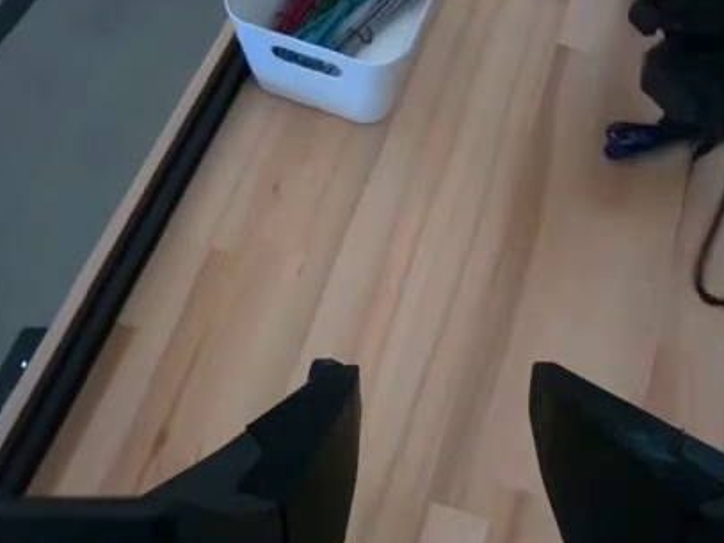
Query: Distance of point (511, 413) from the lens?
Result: It's about 16.0 inches away.
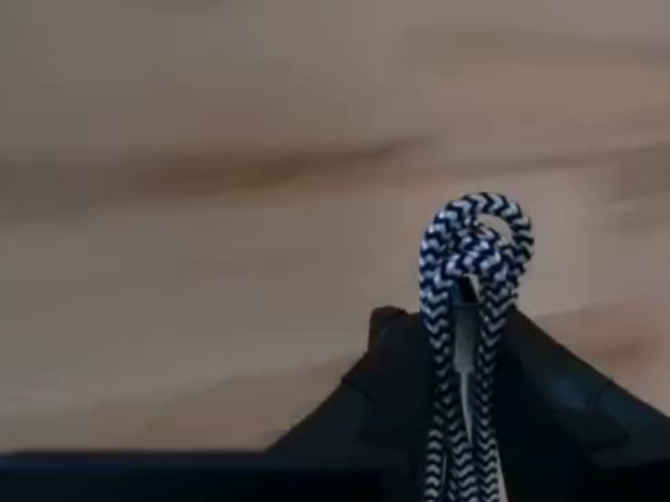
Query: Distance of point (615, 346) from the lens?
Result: It's about 7.4 inches away.
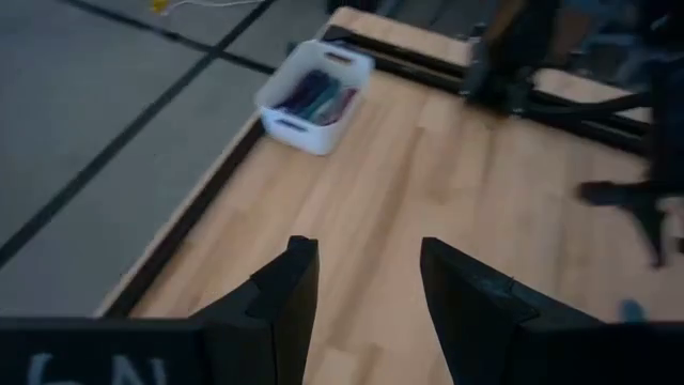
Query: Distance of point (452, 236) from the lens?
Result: It's about 21.3 inches away.
